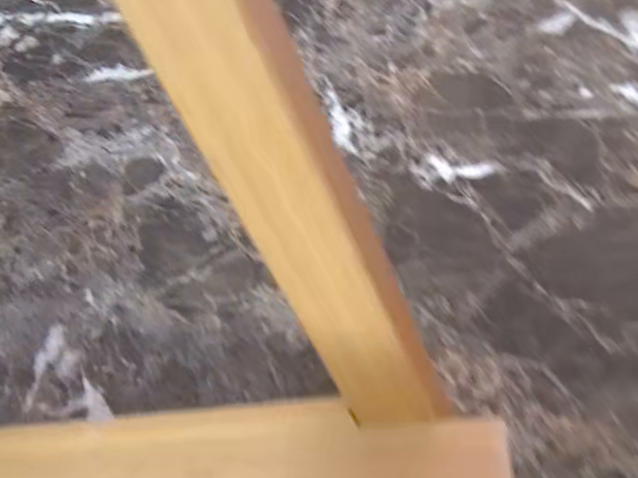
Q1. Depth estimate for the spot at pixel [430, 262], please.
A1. It's 215 mm away.

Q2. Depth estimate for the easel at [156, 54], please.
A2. It's 101 mm away.

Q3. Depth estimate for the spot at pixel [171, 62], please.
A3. It's 102 mm away.

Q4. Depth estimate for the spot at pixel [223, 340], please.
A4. It's 224 mm away.

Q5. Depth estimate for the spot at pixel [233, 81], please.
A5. It's 102 mm away.

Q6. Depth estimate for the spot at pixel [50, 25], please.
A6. It's 313 mm away.

